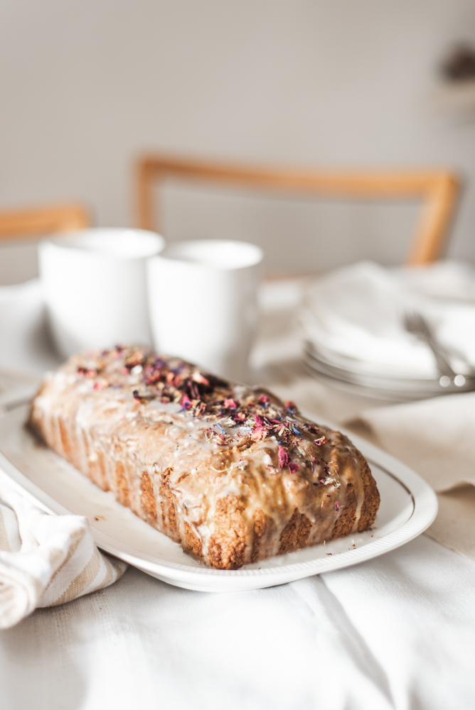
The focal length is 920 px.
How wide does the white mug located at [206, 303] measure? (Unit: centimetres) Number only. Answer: 8.4
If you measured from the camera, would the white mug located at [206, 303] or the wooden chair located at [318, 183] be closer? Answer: white mug
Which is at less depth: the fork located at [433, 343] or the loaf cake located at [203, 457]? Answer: loaf cake
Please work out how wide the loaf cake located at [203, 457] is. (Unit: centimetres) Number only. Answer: 9.9
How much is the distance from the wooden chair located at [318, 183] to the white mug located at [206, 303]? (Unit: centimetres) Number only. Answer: 57.9
